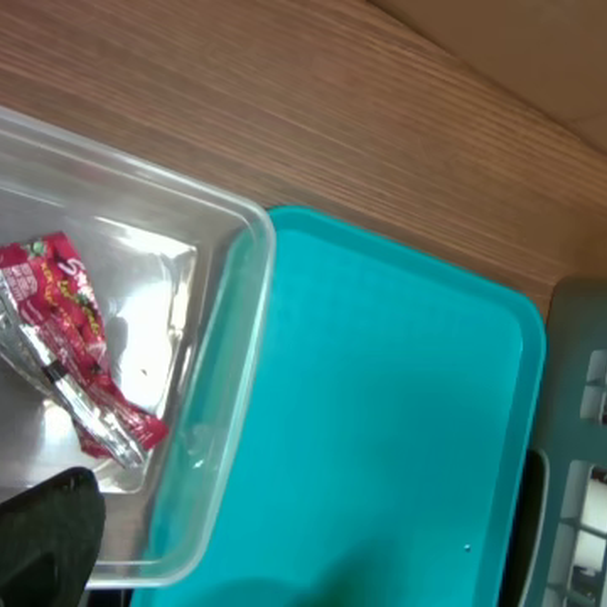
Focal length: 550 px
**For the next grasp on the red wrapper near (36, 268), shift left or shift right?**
left

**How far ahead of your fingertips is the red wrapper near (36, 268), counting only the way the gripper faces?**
approx. 19.4 cm

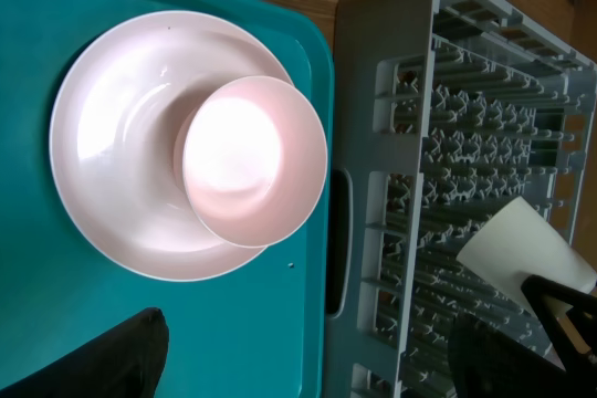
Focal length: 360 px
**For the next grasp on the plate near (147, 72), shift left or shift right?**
left

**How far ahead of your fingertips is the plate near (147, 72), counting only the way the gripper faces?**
approx. 18.0 cm

